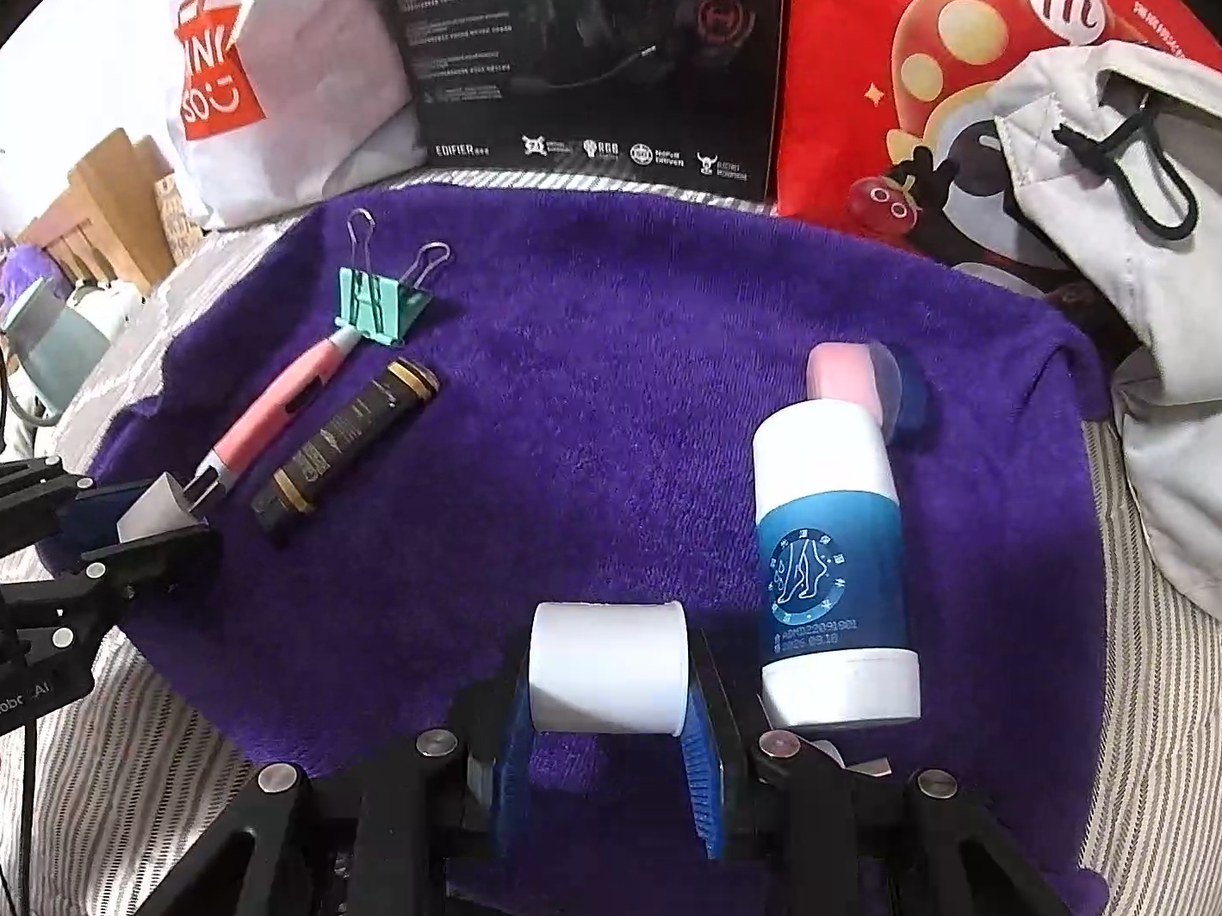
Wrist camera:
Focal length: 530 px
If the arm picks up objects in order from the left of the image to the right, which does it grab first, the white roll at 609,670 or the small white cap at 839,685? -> The white roll
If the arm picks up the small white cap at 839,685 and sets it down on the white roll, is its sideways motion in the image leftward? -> Yes
